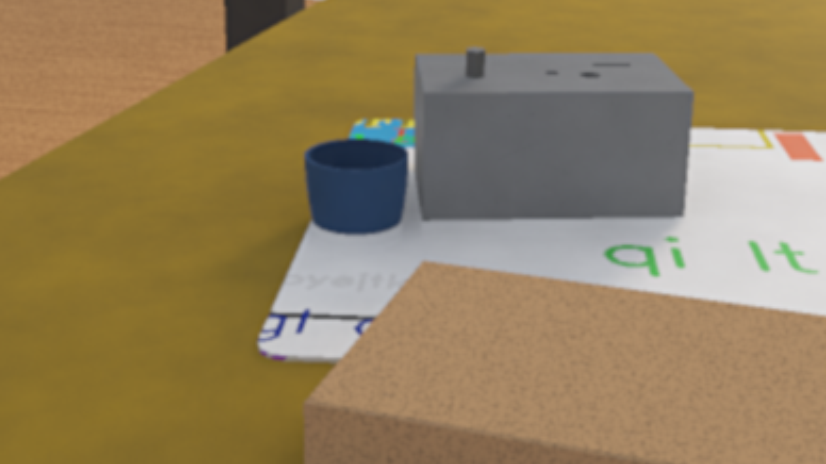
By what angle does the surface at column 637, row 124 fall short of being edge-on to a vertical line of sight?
approximately 0°
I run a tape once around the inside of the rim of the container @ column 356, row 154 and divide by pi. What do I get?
approximately 0.04 m
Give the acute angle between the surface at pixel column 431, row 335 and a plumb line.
approximately 90°
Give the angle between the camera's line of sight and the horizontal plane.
approximately 22°
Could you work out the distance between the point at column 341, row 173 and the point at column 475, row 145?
approximately 0.06 m
